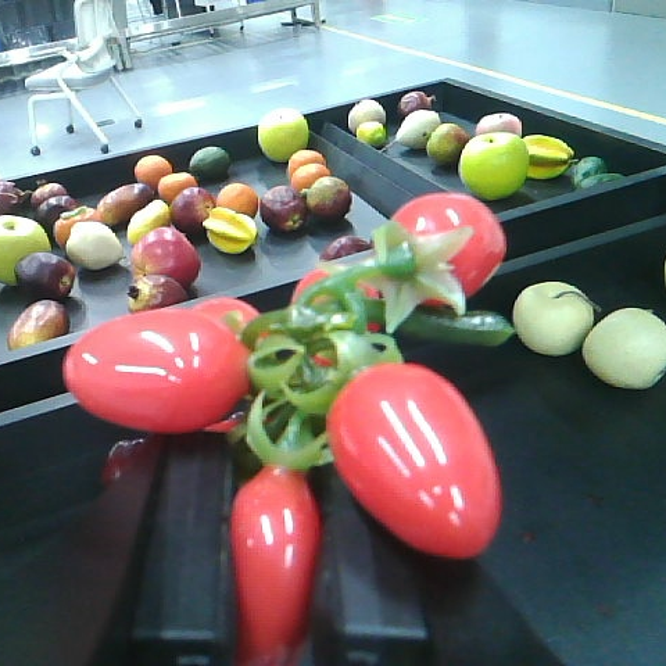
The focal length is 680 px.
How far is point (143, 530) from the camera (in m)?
0.090
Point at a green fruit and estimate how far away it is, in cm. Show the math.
Location: (211, 163)
Opposite edges: (190, 158), (228, 169)
Span in pixels = √((228 - 190)² + (169 - 158)²) = 40 px
Actual span ≈ 8.0 cm
Depth = focal length · actual span / span in pixels = 680 · 8.0 / 40 = 136.0 cm
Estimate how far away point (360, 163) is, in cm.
127.4
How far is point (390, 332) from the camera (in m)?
0.117
